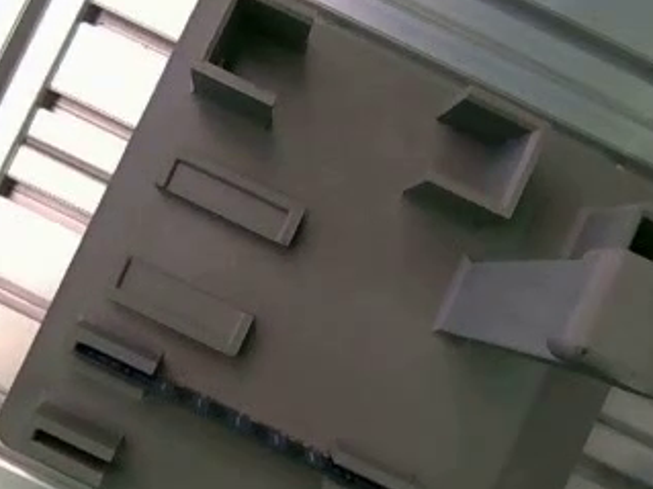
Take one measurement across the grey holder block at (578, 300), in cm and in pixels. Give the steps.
Physical size ≈ 2.9 cm
Edges: (559, 363), (594, 250)
Size in the image = √((594 − 559)² + (363 − 250)²) = 118 px
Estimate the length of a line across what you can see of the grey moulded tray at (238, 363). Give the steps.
Physical size ≈ 21.7 cm
Edges: (103, 201), (586, 434)
Size in the image = √((586 − 103)² + (434 − 201)²) = 536 px
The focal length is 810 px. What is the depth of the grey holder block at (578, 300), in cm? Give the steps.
Depth = focal length × physical size / size in the image = 810 × 2.9 / 118 = 19.9 cm
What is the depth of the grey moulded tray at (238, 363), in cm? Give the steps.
Depth = focal length × physical size / size in the image = 810 × 21.7 / 536 = 32.8 cm
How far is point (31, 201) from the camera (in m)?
0.337
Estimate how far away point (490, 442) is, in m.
0.325
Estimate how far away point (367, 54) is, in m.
0.329
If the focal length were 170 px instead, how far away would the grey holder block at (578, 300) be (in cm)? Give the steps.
Depth = focal length × physical size / size in the image = 170 × 2.9 / 118 = 4.2 cm
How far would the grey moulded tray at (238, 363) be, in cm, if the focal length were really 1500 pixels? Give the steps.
Depth = focal length × physical size / size in the image = 1500 × 21.7 / 536 = 60.7 cm
